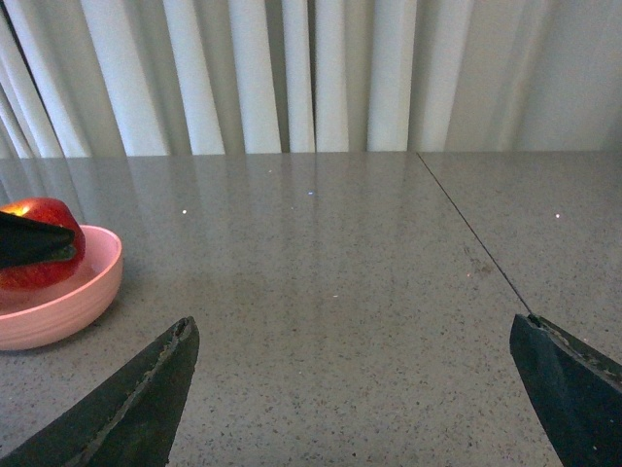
How much more forward travel do the fingers need to be level with the apple @ (44,209)?
About 0.165 metres.

whats the distance to the bowl @ (37,318) from the gripper fingers
Approximately 0.248 metres.

In the photo, does the apple @ (44,209) appear to the left of the hand? Yes or no?
yes

